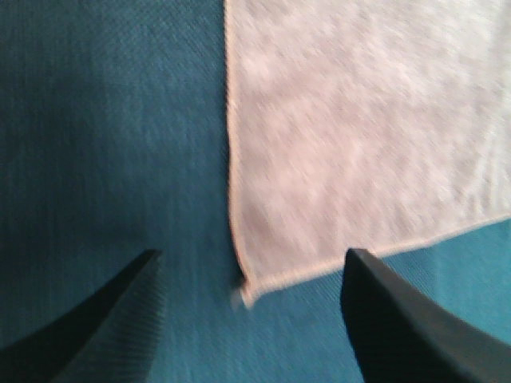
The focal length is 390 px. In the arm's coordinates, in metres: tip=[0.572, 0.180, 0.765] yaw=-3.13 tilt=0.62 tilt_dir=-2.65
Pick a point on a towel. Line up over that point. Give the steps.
Towel: at (359, 120)
Where the gripper would land: (194, 244)
Error right in the picture ≈ 0.100 m
Error up in the picture ≈ 0.054 m
Picture right, in the arm's axes = (cos(yaw), sin(yaw)) = (cos(-3.13), sin(-3.13)) = (-1.000, -0.012)
Picture up, in the arm's axes = (-sin(yaw), cos(yaw)) = (0.012, -1.000)
Move = error right * picture right + error up * picture up = 0.100 * (-1.000, -0.012) + 0.054 * (0.012, -1.000) = (-0.099, -0.055) m
Goal = tip + move = (0.572, 0.180) + (-0.099, -0.055) = (0.473, 0.125) m
Distance to move = sqrt((-0.099)^2 + (-0.055)^2) = 0.113 m
Lined up to begin with (within 0.02 m)? 0.113 >= 0.02, so no
